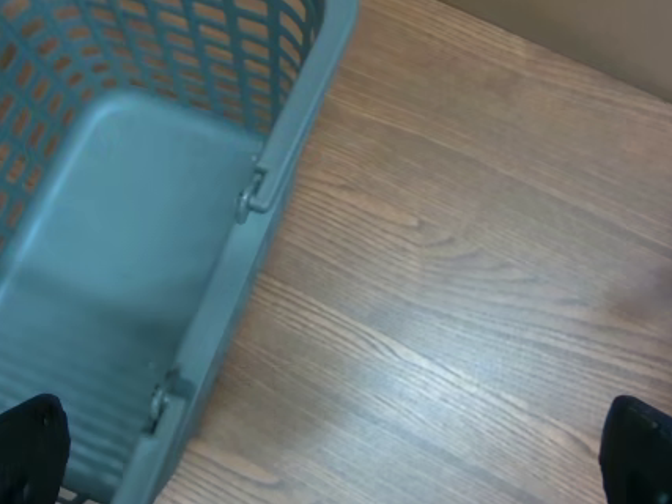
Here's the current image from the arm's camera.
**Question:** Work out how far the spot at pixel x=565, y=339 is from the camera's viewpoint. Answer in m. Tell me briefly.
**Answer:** The depth of the spot at pixel x=565, y=339 is 0.510 m.

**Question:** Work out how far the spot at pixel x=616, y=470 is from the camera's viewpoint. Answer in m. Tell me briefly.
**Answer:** The depth of the spot at pixel x=616, y=470 is 0.083 m.

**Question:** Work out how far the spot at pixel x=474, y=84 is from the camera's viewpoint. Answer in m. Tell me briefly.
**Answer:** The depth of the spot at pixel x=474, y=84 is 0.572 m.

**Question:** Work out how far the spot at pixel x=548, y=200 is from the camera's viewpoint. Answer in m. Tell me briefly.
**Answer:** The depth of the spot at pixel x=548, y=200 is 0.543 m.

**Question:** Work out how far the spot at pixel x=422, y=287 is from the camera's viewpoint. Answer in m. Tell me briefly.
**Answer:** The depth of the spot at pixel x=422, y=287 is 0.518 m.

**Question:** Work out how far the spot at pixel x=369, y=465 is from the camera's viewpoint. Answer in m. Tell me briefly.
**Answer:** The depth of the spot at pixel x=369, y=465 is 0.478 m.

